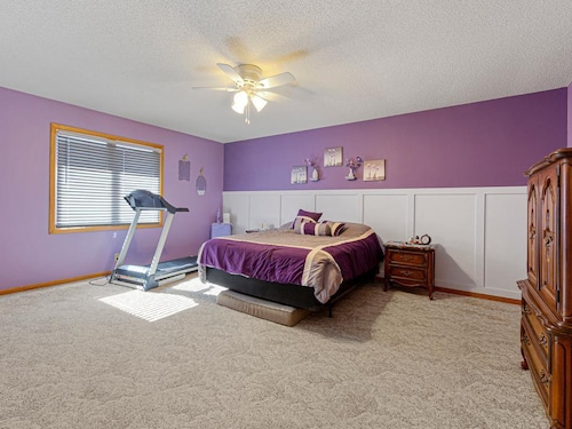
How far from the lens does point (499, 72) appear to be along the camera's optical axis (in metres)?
3.31

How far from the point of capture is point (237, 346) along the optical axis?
2396mm

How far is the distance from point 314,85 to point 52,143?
3476 mm

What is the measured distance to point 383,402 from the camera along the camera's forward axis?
178cm

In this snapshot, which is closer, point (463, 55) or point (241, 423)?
point (241, 423)

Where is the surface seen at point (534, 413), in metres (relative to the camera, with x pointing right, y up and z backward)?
(1.37, -1.11, -1.76)

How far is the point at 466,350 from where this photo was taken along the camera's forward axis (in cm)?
250

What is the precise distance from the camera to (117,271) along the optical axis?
13.4 feet

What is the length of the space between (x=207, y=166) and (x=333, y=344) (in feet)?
15.3

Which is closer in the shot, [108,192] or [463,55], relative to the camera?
[463,55]

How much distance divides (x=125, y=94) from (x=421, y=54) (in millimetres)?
3337

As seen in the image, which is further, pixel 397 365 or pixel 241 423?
pixel 397 365

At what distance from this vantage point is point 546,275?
1.67 m

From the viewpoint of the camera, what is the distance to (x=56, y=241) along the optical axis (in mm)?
3823

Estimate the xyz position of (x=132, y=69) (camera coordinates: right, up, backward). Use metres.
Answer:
(-1.60, 1.49, -3.00)

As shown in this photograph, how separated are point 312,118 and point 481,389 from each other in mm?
3940

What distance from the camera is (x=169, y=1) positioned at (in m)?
2.05

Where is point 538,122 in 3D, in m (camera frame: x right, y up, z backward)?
(2.96, 1.07, -3.87)

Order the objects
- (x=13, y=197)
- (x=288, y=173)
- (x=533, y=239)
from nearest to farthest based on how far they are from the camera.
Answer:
1. (x=533, y=239)
2. (x=13, y=197)
3. (x=288, y=173)

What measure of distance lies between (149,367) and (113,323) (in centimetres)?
101

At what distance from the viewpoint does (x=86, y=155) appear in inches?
164

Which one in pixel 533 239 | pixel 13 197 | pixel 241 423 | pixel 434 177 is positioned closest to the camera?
pixel 241 423

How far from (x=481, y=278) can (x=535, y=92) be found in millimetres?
2325
